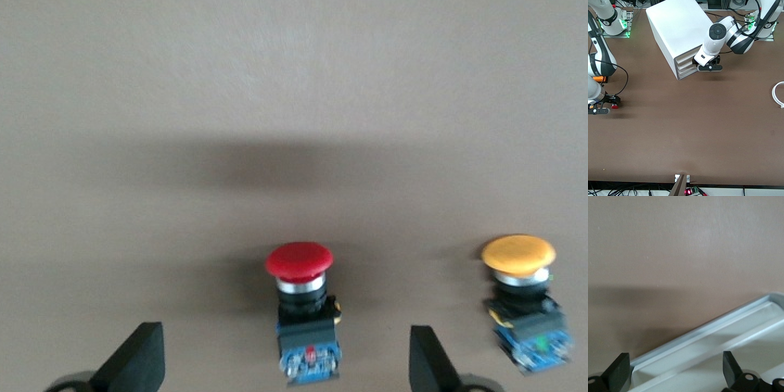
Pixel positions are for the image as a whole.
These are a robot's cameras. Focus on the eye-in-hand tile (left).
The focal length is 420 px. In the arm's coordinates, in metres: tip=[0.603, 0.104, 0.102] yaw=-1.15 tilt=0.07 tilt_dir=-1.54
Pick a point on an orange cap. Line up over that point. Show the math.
Orange cap: pixel (519, 253)
Going straight down, the gripper lands at: (289, 274)
Error right in the picture ≈ 0.137 m
Error up in the picture ≈ 0.003 m
Picture right, in the arm's axes = (cos(yaw), sin(yaw)) = (cos(-1.15), sin(-1.15)) = (0.408, -0.913)
Picture up, in the arm's axes = (-sin(yaw), cos(yaw)) = (0.913, 0.408)
Move = error right × picture right + error up × picture up = 0.137 × (0.408, -0.913) + 0.003 × (0.913, 0.408) = (0.059, -0.124) m
Target = tip + move = (0.603, 0.104) + (0.059, -0.124) = (0.662, -0.020) m
Length of the move = √(0.059² + (-0.124)²) = 0.137 m
Lined up to begin with (within 0.02 m)? 0.137 ≥ 0.02, so no
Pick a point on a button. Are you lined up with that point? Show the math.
Button: pixel (302, 306)
Going straight down, the gripper lands at: (289, 274)
Error right in the picture ≈ 0.008 m
Error up in the picture ≈ -0.021 m
Picture right, in the arm's axes = (cos(yaw), sin(yaw)) = (cos(-1.15), sin(-1.15)) = (0.408, -0.913)
Picture up, in the arm's axes = (-sin(yaw), cos(yaw)) = (0.913, 0.408)
Move = error right × picture right + error up × picture up = 0.008 × (0.408, -0.913) + (-0.021) × (0.913, 0.408) = (-0.016, -0.016) m
Target = tip + move = (0.603, 0.104) + (-0.016, -0.016) = (0.587, 0.088) m
Length of the move = √((-0.016)² + (-0.016)²) = 0.023 m
Lined up (within 0.02 m)? 0.023 ≥ 0.02, so no
